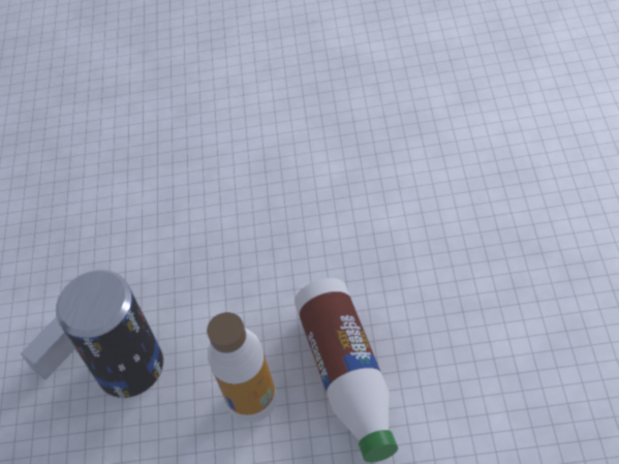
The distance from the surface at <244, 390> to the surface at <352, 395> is 90 mm.
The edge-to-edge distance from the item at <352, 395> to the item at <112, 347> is 131 mm.
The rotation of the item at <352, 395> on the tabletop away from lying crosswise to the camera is 73°.
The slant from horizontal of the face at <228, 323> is 0°.
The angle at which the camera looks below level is 54°.
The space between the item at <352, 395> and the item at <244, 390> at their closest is 40 mm.
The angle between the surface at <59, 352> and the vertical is 0°.
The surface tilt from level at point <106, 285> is 0°.
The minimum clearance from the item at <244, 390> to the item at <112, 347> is 67 mm.
